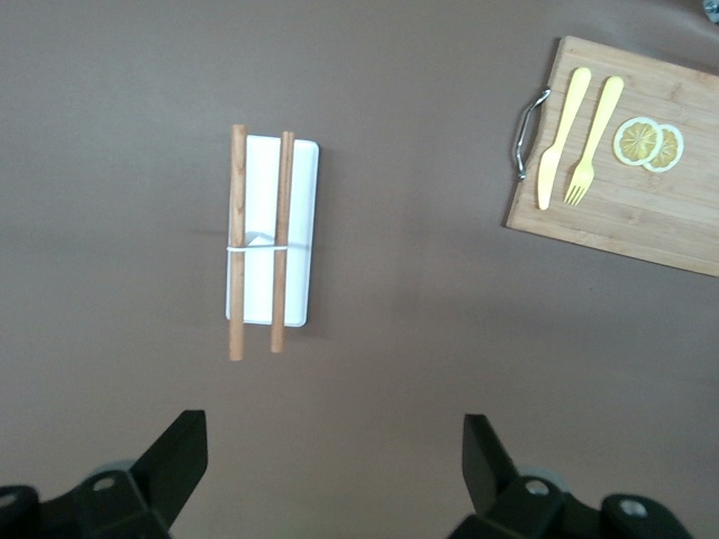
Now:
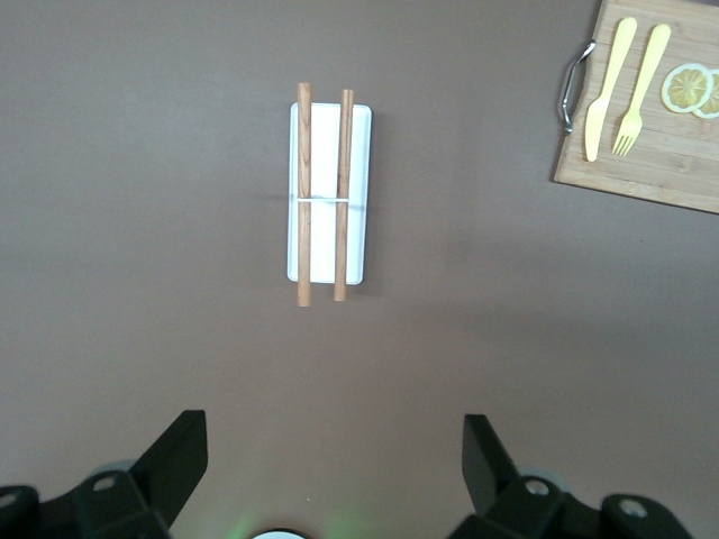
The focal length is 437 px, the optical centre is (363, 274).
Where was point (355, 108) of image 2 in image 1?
[298, 146]
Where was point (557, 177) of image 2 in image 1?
[509, 224]
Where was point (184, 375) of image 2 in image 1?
[112, 417]
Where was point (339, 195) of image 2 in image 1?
[278, 243]
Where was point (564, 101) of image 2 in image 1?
[518, 147]
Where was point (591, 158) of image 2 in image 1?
[543, 206]
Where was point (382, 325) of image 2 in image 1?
[326, 368]
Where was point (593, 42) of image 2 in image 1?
[548, 89]
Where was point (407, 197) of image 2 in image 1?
[354, 237]
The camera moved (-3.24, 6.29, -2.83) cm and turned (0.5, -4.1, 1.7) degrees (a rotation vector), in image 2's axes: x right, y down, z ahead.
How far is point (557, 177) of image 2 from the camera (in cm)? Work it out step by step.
Match in image 1: (509, 224)
Lens distortion: small
Without the rotation = (509, 224) rotated by (-0.5, 4.1, -1.7) degrees = (543, 222)
Parallax in y = 222 - 177 = 45 px
Pixels from centre = 222 - 274 = -52 px
Depth = (focal length * move down - pixels from centre * move ahead) / parallax = (437 * 6.29 - (-52) * (-2.83)) / 45 = (2748.73 - 147.16) / 45 = 2601.57 / 45 = 57.8 cm
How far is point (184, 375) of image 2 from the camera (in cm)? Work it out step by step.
Match in image 1: (112, 417)
Lens distortion: small
Without the rotation = (112, 417) rotated by (-0.5, 4.1, -1.7) degrees = (156, 423)
Parallax in y = 423 - 375 = 48 px
Pixels from centre = 423 - 274 = 149 px
Depth = (focal length * move down - pixels from centre * move ahead) / parallax = (437 * 6.29 - 149 * (-2.83)) / 48 = (2748.73 - (-421.67)) / 48 = 3170.4 / 48 = 66.0 cm
